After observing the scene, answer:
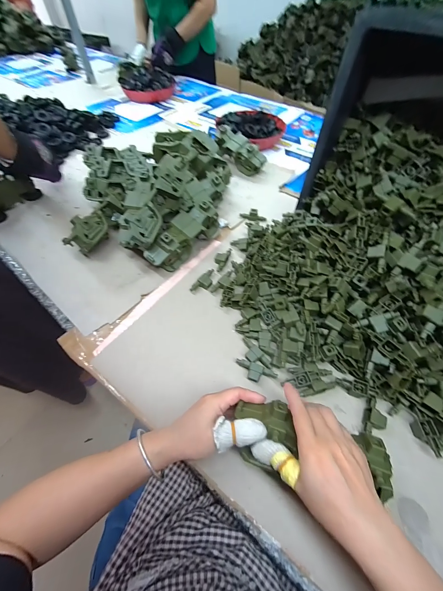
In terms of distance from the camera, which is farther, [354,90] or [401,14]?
[354,90]

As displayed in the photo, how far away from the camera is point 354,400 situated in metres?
0.380

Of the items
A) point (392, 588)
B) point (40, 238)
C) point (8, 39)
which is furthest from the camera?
point (8, 39)

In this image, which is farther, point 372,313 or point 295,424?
point 372,313

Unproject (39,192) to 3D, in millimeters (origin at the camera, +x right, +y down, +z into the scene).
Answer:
(-513, -292, 696)

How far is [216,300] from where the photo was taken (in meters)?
0.491

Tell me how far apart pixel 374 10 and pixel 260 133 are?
550 millimetres

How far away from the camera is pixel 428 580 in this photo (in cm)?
20.7

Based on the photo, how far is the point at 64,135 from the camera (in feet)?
2.771

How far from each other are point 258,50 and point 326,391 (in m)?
2.786

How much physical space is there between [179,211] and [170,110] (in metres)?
0.820

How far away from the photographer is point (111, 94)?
3.933ft

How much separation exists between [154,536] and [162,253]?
0.481m

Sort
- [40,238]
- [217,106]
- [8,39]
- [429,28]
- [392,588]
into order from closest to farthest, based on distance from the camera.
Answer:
[392,588]
[429,28]
[40,238]
[217,106]
[8,39]

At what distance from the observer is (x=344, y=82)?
0.362 metres

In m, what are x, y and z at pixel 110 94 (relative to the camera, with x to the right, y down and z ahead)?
(-0.540, -0.978, 1.198)

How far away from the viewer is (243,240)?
0.560 meters

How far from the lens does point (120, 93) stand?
119.2 centimetres

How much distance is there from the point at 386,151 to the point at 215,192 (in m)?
0.356

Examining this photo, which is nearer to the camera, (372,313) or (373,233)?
(372,313)

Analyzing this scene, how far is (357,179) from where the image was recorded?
0.448 meters

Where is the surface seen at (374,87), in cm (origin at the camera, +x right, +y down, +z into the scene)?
(26.2, -35.7, 42.3)

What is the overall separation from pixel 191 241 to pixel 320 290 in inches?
10.58
